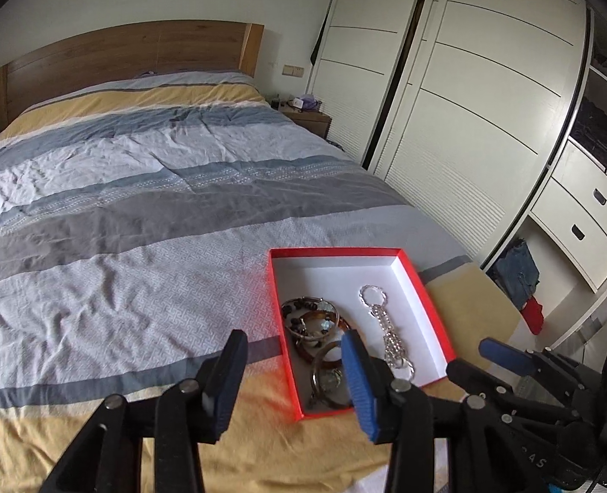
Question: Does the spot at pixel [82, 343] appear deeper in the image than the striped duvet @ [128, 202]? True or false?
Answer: false

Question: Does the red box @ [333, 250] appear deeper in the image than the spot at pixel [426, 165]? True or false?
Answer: false

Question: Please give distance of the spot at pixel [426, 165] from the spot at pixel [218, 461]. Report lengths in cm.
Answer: 139.5 cm

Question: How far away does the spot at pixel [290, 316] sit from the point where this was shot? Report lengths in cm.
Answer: 30.2 cm

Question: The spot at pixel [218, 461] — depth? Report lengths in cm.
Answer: 16.4 cm

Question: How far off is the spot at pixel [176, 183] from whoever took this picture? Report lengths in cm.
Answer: 47.0 cm

